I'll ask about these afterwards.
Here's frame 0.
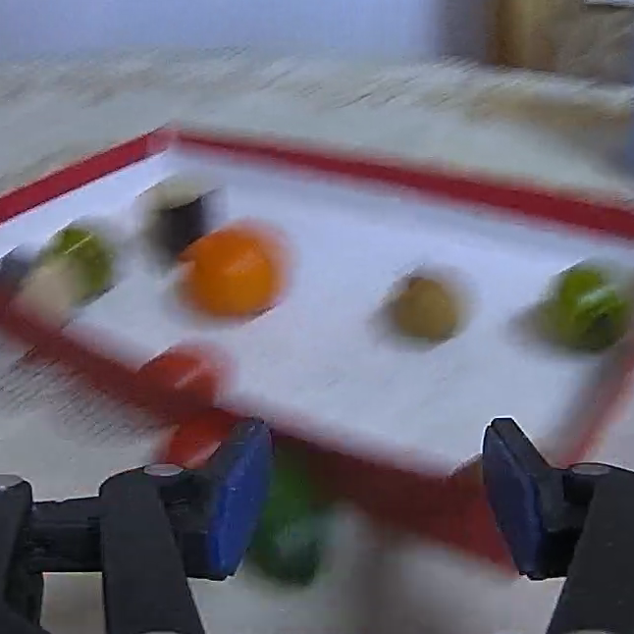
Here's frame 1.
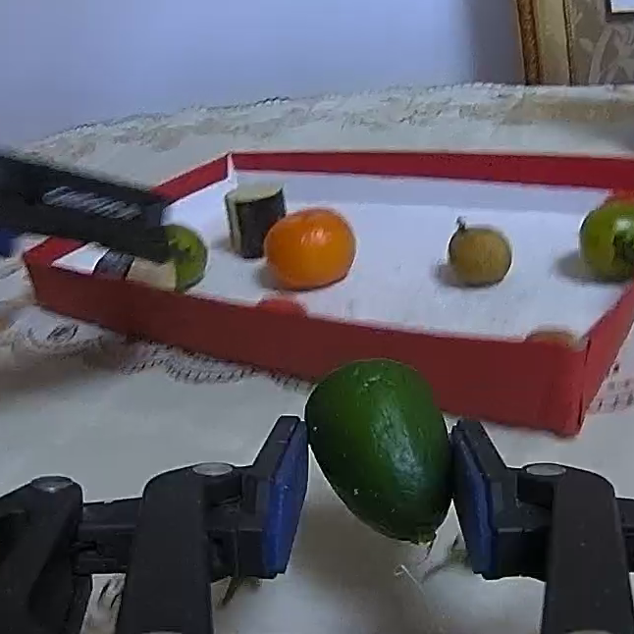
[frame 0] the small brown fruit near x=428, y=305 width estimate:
29 mm.
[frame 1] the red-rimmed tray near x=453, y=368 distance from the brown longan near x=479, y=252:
102 mm.
